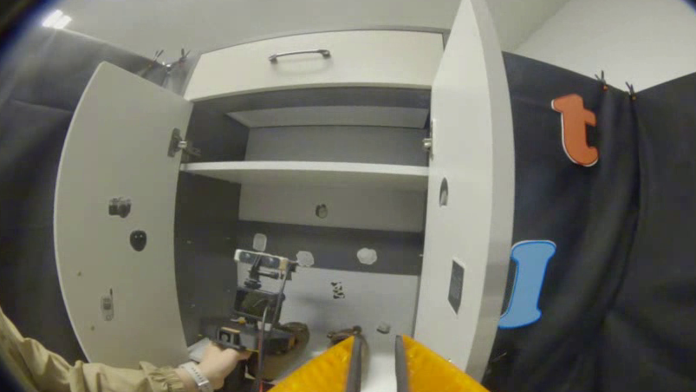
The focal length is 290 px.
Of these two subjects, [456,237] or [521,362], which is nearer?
[456,237]

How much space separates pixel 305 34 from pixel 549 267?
2.824 feet

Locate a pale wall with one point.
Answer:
(627, 35)

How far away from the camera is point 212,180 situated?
0.62m

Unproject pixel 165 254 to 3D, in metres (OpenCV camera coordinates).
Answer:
(-0.353, 0.114, 0.440)

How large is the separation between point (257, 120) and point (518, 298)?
87.9 cm

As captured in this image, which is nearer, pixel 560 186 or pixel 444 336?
pixel 444 336

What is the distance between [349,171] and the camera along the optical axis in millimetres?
446

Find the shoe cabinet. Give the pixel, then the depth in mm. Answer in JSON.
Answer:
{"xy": [306, 69], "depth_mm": 449}

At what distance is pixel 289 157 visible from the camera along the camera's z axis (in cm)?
74.1

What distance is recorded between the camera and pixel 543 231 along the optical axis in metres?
0.59

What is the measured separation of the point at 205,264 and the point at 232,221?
0.17m

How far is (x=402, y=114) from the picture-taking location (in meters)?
0.57

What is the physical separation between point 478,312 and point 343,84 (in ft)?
1.41

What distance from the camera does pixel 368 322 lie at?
0.67 metres

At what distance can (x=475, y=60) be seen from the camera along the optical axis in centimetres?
17.0

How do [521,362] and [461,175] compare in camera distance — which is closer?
[461,175]

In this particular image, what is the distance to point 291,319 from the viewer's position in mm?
702

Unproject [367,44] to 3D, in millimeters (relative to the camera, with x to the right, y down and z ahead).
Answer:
(27, -314, 437)
